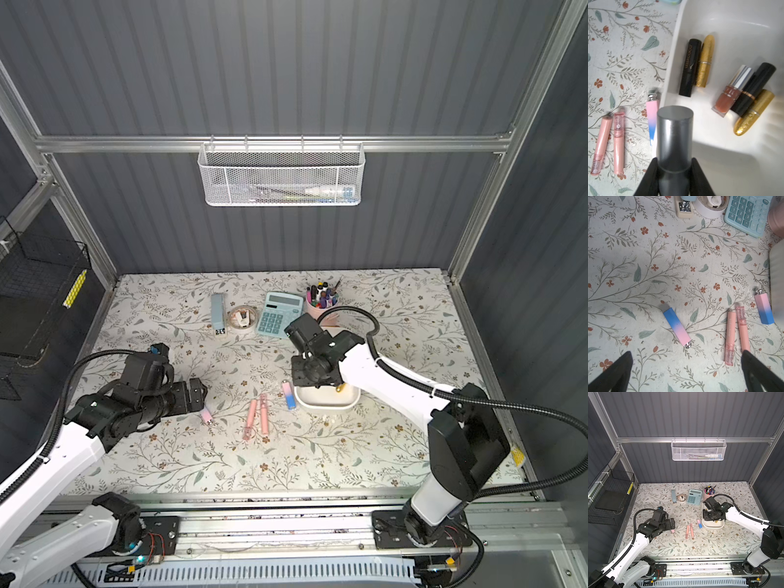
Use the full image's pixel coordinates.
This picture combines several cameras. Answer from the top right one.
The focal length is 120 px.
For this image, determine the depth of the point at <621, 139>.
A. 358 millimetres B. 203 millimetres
B
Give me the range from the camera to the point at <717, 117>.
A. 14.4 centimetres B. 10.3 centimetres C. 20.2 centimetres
C
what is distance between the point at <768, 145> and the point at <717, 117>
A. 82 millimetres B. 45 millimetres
A
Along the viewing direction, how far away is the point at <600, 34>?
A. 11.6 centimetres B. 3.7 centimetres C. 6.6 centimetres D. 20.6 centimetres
D
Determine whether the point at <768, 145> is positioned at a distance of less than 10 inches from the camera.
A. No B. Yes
B
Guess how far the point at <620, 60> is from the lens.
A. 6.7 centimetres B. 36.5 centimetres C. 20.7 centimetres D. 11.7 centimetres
C
